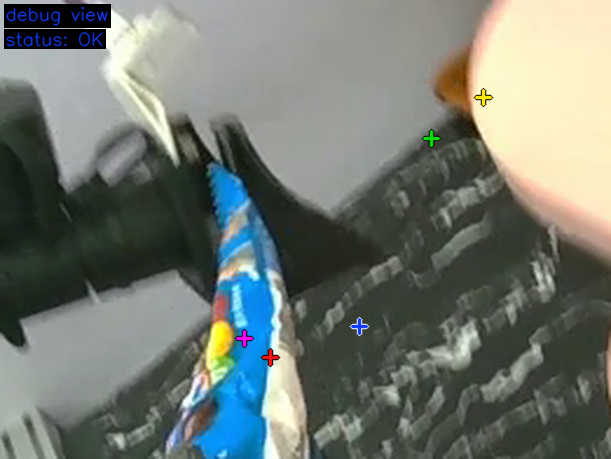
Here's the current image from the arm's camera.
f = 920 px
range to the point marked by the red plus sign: 171 millimetres
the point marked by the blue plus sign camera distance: 768 millimetres
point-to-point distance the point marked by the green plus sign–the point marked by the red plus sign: 743 millimetres
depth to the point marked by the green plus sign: 896 millimetres
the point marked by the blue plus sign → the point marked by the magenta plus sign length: 598 millimetres
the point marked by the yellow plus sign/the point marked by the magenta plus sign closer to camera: the point marked by the magenta plus sign
